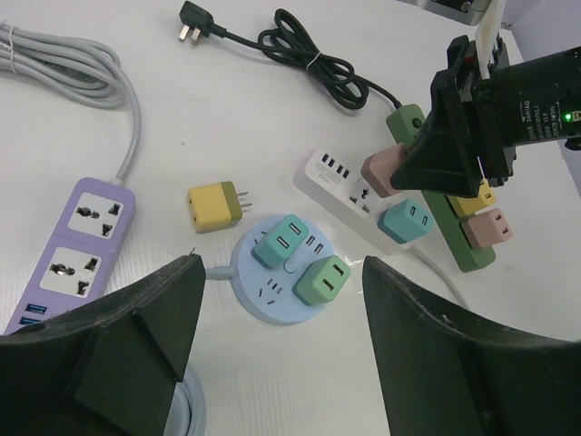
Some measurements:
[request] If one person said the purple power strip is left of the yellow plug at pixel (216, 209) and another said the yellow plug is left of the purple power strip, which claim would be wrong, the first claim or the second claim?
1: the second claim 2: the first claim
[reply] 1
[request] Splitting the picture with one vertical line so the purple power strip and the yellow plug land on different sides, which side gets the purple power strip: right or left?
1: right 2: left
[reply] 2
